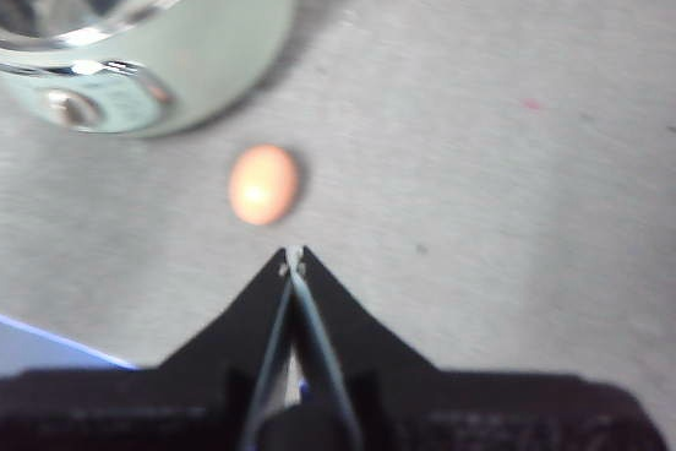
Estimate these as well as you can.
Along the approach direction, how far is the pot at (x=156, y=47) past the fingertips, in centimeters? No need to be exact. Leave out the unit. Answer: 23
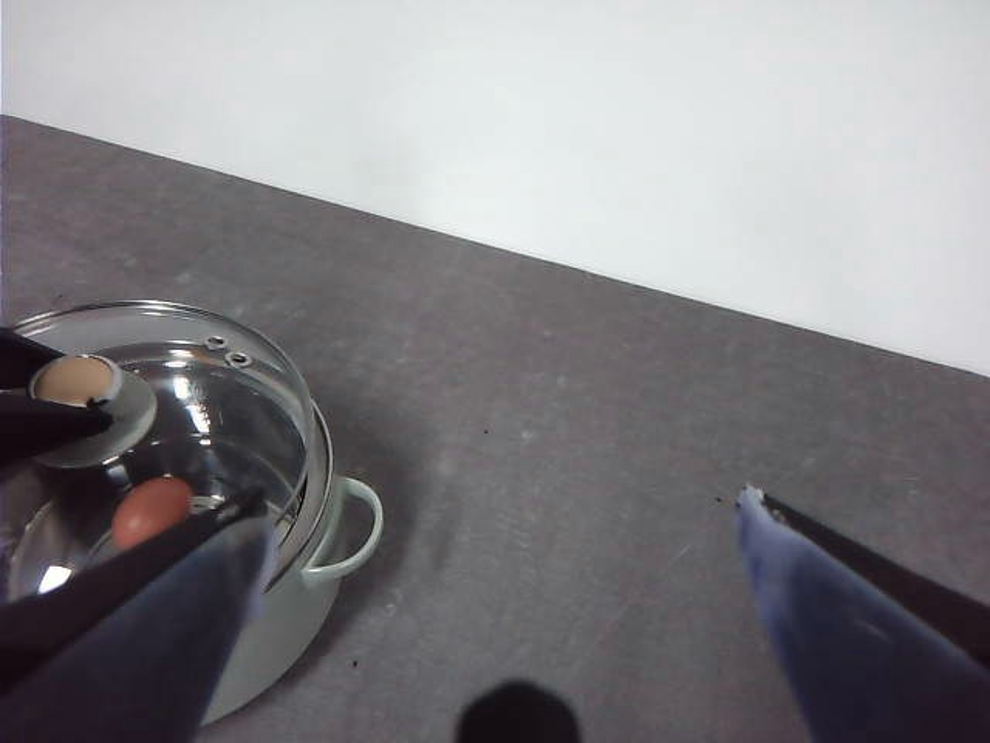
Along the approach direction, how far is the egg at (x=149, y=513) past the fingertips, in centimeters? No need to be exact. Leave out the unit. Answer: 25
